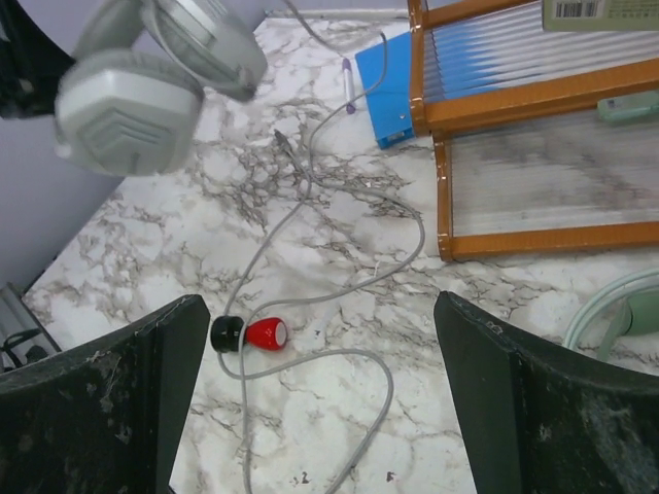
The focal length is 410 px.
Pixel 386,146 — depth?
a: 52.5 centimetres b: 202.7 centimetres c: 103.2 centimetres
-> a
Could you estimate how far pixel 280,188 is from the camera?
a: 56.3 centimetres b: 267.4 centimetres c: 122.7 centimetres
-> a
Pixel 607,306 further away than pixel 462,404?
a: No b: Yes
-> b
